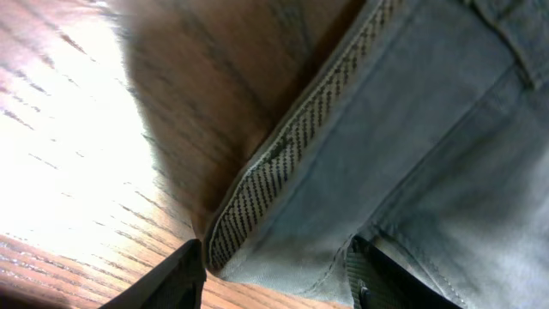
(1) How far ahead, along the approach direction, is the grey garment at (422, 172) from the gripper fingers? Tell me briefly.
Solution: It's 9 millimeters.
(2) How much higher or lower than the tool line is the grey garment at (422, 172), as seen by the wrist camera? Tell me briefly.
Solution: Shift 27 millimeters up to line up.
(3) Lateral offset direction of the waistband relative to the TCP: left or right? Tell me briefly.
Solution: Right, no doubt.
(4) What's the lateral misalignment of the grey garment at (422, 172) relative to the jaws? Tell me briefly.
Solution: That's 49 millimeters to the right.
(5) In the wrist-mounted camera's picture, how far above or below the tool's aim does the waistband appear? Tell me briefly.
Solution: Moving 73 millimeters up aligns it.
